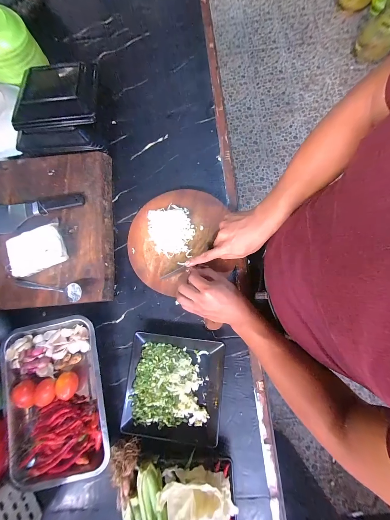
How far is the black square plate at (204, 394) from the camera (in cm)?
41.1
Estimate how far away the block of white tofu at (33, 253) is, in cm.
45.2
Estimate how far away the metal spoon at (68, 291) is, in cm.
44.0
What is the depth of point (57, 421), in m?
0.400
